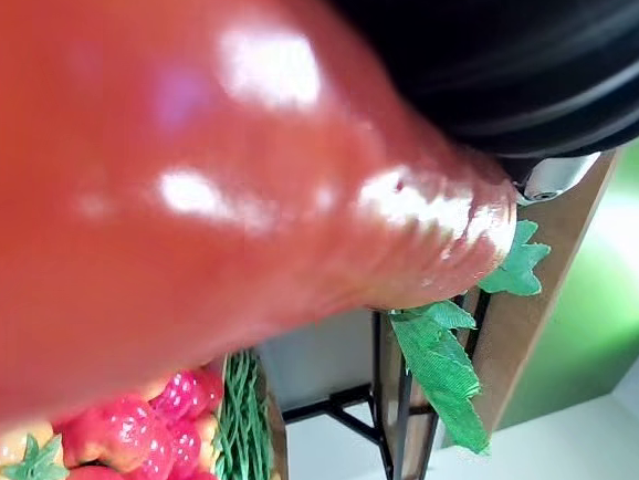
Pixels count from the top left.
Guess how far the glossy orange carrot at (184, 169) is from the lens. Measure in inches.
2.1 inches from the camera.
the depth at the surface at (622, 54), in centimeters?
About 7.3 centimeters.
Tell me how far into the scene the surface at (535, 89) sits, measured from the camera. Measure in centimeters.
I'd estimate 8.2 centimeters.
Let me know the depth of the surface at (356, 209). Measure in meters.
Maybe 0.080 meters.
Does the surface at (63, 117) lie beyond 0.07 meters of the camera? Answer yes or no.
No.
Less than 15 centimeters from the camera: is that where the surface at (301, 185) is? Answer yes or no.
Yes.
